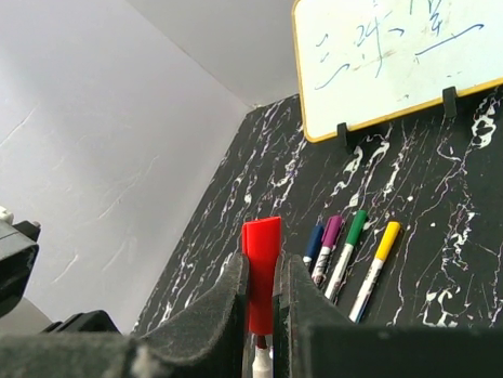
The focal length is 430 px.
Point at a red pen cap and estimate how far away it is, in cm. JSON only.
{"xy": [260, 234], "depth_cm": 14.1}
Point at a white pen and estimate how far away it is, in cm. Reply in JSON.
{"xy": [392, 231], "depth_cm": 42.2}
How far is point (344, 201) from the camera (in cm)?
51.7
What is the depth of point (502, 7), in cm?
40.2
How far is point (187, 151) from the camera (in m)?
0.857
